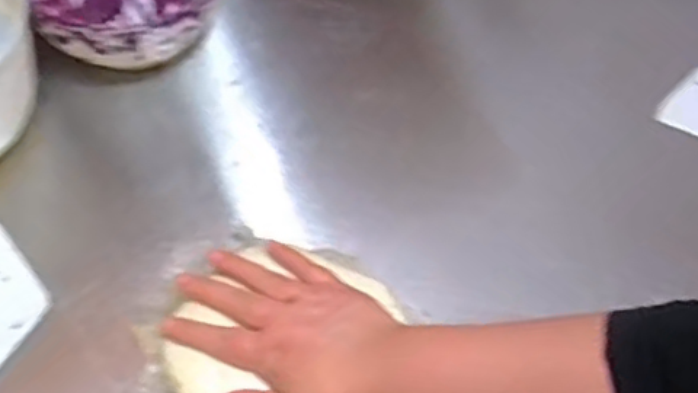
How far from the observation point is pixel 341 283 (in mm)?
557

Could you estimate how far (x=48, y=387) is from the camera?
580mm

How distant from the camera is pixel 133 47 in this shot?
0.670 m

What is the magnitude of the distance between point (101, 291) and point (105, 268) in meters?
0.020

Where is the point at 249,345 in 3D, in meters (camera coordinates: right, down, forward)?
(-0.064, 0.096, 0.523)

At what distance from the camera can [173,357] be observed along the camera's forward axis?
0.544 m

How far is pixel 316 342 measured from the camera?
1.662ft

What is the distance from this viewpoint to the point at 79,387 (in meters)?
0.582

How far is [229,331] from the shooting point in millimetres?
532

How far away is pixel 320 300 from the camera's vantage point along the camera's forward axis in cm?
53.5

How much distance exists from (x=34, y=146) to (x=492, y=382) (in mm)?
449

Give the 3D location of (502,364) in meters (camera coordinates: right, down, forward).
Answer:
(0.084, 0.093, 0.455)

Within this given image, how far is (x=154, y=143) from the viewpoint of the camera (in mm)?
714

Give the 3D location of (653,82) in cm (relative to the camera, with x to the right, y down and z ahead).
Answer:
(32.9, -12.2, 92.6)
